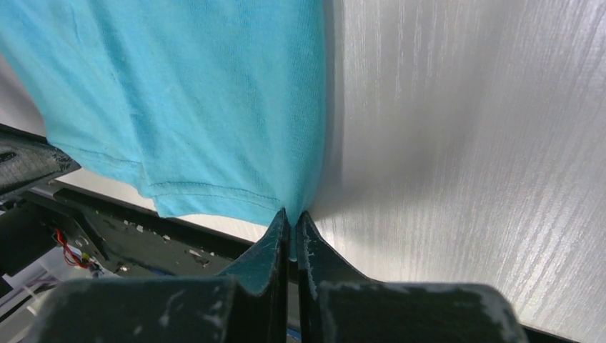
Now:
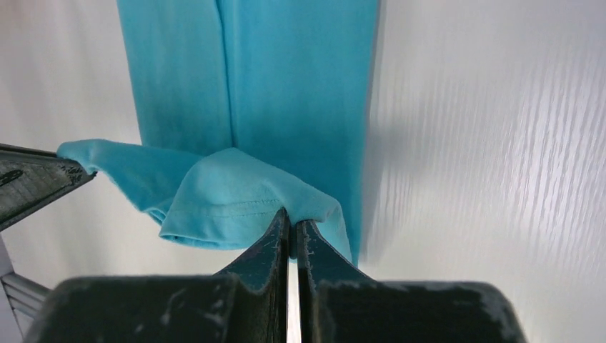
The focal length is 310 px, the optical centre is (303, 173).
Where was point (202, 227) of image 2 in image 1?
moved
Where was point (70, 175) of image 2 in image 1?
moved
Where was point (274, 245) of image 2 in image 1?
on the gripper
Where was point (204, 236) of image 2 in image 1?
moved
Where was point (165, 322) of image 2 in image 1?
on the gripper
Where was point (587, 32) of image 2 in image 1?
out of view
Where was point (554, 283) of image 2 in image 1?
out of view
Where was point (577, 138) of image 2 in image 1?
out of view
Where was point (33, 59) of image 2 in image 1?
out of view
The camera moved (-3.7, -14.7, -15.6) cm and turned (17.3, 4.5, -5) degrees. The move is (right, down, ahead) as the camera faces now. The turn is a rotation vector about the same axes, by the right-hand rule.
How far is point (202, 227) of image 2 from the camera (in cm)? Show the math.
In image 1: it moved, so can't triangulate
Depth ≈ 16.5 cm
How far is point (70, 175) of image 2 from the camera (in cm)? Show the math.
In image 1: it moved, so can't triangulate
Depth ≈ 19.6 cm
